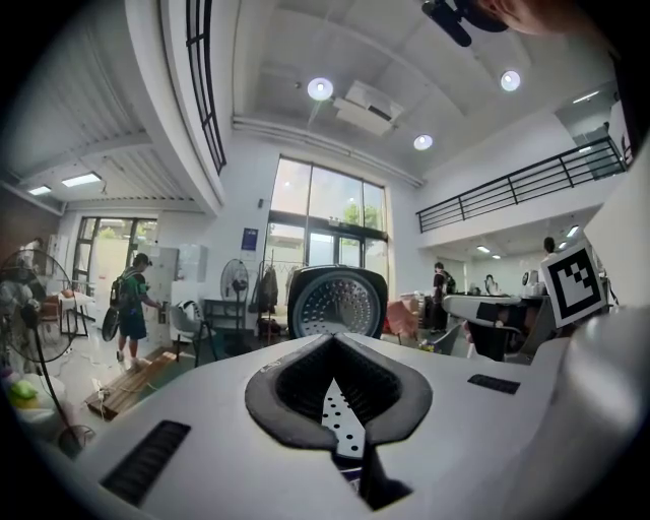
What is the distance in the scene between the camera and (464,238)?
3408 millimetres

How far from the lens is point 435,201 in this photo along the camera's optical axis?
4276 mm

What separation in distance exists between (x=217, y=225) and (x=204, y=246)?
506mm

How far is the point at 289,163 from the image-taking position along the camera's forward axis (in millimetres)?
3636

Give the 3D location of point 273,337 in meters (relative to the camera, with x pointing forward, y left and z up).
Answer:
(2.545, 1.043, -1.433)

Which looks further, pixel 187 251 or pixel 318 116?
pixel 318 116

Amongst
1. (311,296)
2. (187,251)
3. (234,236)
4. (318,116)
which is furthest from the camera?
(318,116)

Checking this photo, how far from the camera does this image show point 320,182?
3943mm

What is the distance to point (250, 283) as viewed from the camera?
2750 millimetres

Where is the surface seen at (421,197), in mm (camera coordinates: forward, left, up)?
(4706, -3168, 2160)

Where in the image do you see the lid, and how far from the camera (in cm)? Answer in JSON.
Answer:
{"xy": [338, 302], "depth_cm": 37.5}

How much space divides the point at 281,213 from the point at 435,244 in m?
4.45

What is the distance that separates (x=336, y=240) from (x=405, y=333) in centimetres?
263.5

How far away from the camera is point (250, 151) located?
3.02 metres

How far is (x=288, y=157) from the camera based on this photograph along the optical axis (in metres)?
3.64

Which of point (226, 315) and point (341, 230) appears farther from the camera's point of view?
point (341, 230)

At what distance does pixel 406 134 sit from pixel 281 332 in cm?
623.2

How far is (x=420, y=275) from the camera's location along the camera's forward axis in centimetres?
457.6
